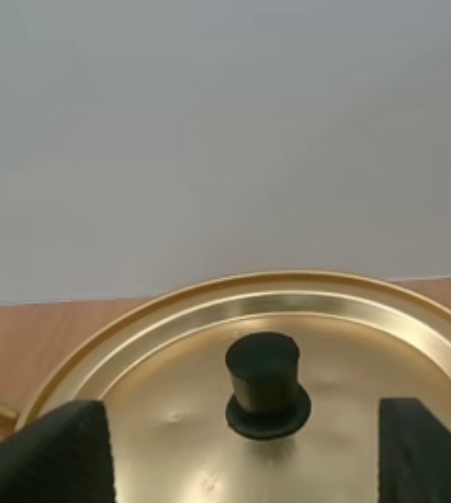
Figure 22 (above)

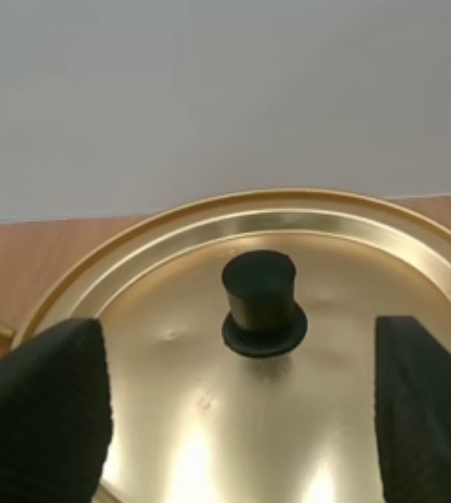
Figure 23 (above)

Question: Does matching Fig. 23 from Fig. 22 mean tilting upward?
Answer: no

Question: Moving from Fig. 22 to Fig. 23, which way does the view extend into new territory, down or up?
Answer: down

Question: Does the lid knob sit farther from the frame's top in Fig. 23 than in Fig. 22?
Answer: no

